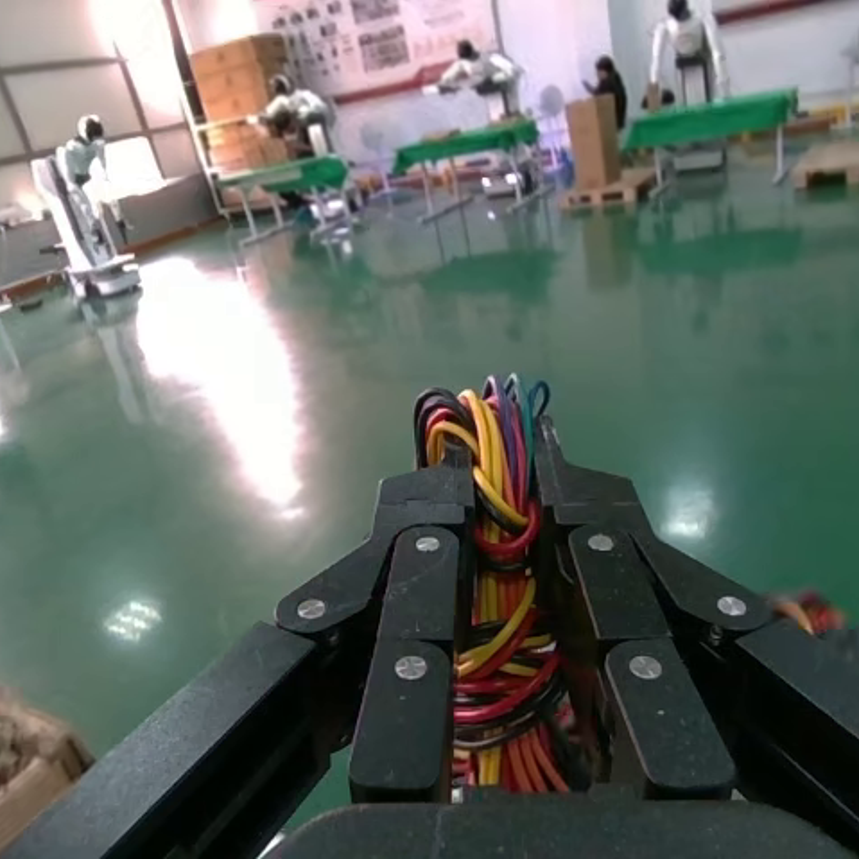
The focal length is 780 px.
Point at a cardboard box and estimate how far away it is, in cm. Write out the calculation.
Position in the image: (589, 113)
Edges: (589, 99), (599, 188)
Size in the image = √((599 − 589)² + (188 − 99)²) = 90 px
Physical size ≈ 73.2 cm
Distance = focal length × physical size ÷ size in the image = 780 × 73.2 ÷ 90 = 634.4 cm
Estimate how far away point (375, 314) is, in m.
4.957
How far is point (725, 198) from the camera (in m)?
6.376
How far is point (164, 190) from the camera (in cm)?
930.8
